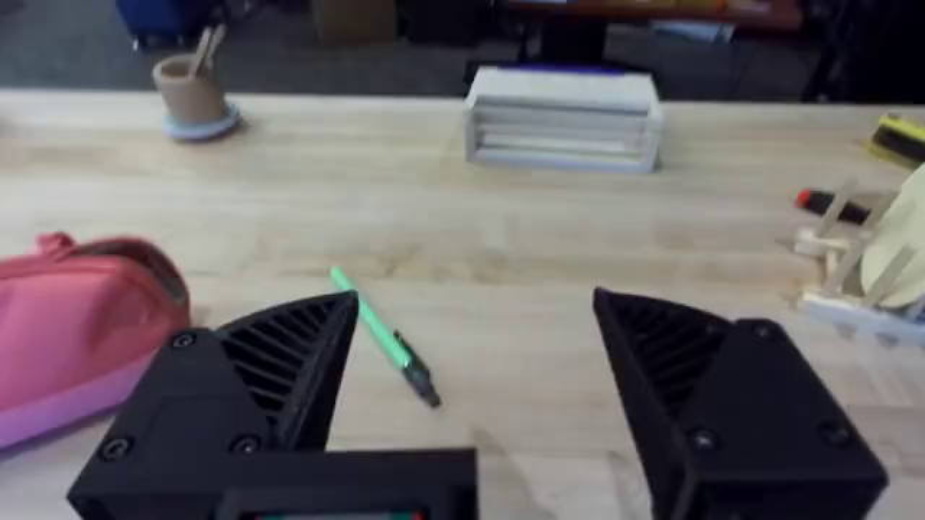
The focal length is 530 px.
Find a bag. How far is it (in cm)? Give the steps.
Pixel: (80, 325)
Endpoints: (95, 240), (95, 413)
Size in pixels = 413 - 240 = 173 px
True size ≈ 10.1 cm
Distance from the camera = focal length * true size / size in pixels = 530 * 10.1 / 173 = 30.9 cm
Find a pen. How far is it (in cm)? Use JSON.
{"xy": [382, 337], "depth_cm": 35.2}
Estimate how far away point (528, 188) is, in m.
0.494
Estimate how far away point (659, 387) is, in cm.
12.9
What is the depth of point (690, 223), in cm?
45.2
